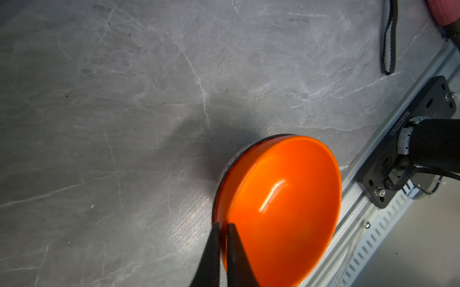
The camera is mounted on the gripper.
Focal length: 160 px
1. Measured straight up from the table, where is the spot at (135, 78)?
~0.000 metres
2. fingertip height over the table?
~0.082 metres
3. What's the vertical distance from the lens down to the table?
~0.167 metres
